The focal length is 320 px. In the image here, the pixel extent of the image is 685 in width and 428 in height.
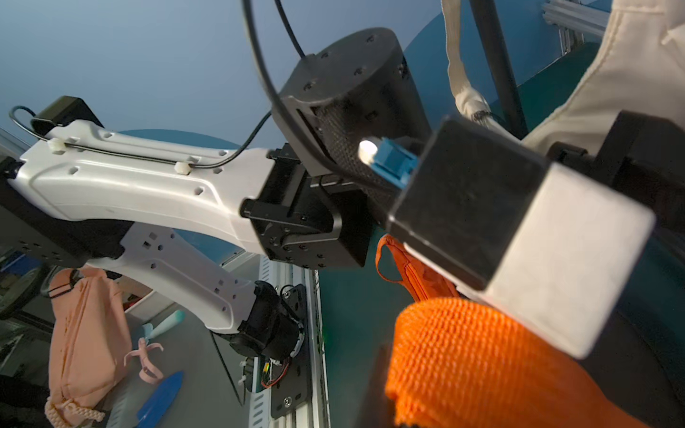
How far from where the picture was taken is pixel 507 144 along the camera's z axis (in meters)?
0.065

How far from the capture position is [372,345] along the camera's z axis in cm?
52.0

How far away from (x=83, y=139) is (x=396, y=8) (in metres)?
0.526

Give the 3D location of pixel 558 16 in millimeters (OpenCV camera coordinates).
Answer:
(443, -376, 576)

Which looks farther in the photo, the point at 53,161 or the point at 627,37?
the point at 53,161

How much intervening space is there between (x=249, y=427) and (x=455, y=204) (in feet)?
2.032

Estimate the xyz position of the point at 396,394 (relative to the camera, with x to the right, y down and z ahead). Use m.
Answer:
(0.012, 0.037, 0.072)

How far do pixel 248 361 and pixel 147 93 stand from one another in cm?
49.5

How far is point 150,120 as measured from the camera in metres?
0.659

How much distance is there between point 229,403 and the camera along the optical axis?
0.625 m

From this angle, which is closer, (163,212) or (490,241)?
(490,241)

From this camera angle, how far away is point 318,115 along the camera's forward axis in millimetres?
160

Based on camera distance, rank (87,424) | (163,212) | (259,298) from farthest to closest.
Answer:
(87,424), (259,298), (163,212)

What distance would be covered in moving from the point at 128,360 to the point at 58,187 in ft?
2.260

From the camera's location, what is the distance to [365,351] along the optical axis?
52.2 centimetres

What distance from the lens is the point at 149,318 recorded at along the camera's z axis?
0.914 meters

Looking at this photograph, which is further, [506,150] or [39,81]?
[39,81]

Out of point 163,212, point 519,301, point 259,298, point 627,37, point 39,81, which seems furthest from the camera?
point 39,81

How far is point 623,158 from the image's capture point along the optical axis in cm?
10.7

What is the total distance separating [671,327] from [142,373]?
931 millimetres

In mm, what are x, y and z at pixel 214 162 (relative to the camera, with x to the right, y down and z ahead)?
(-99, -39, 268)

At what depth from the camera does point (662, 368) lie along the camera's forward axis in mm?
276

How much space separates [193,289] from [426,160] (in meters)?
0.461
